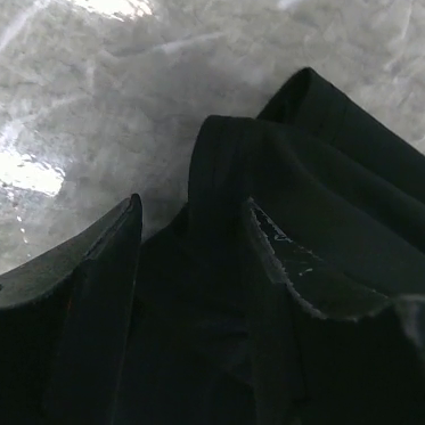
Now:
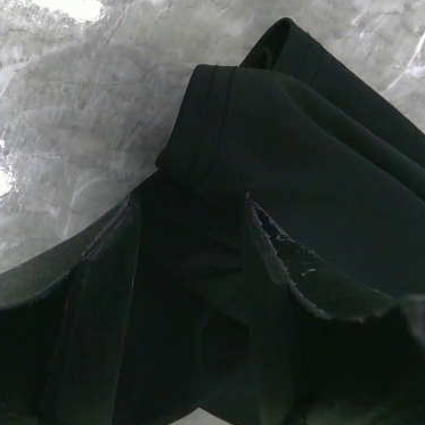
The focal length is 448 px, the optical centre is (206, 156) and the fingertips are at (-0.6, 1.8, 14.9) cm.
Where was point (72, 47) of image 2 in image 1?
[81, 99]
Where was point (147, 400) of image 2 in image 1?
out of view
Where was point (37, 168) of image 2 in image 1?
[46, 219]
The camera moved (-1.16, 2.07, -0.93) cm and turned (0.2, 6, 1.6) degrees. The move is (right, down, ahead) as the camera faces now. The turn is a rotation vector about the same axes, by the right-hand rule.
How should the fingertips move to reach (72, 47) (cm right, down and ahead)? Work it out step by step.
Same point in image 1: (81, 99)
Lens distortion: small
With the camera's turn undone = (81, 99) rotated by (-0.2, -6, -1.6) degrees = (27, 103)
Disparity in y = 103 - 47 = 56 px
Pixels from centre = 103 - 156 = -53 px
Depth = (focal length * move down - pixels from centre * move ahead) / disparity = (448 * 2.07 - (-53) * (-0.93)) / 56 = (927.36 - 49.29) / 56 = 878.07 / 56 = 15.7 cm
Right of the camera = (x - centre x) * depth / focal length = (72 - 206) * 15.7 / 448 = -4.7 cm
Down from the camera = (y - centre y) * depth / focal length = (47 - 156) * 15.7 / 448 = -3.8 cm
Offset = (right, down, depth) - fingertips = (-4.7, -3.8, 15.7) - (-0.6, 1.8, 14.9) = (-4.1, -5.6, 0.8) cm
Would closing now pinch that exact spot? no
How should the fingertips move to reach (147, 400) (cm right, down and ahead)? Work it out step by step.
Same point in image 1: out of view, so can't triangulate
Depth ~ 18.8 cm
Right of the camera ~ -2.5 cm
Down from the camera ~ 10.4 cm
Offset = (right, down, depth) - fingertips = (-2.5, 10.4, 18.8) - (-0.6, 1.8, 14.9) = (-1.9, 8.6, 3.9) cm
Would closing now pinch that exact spot? no
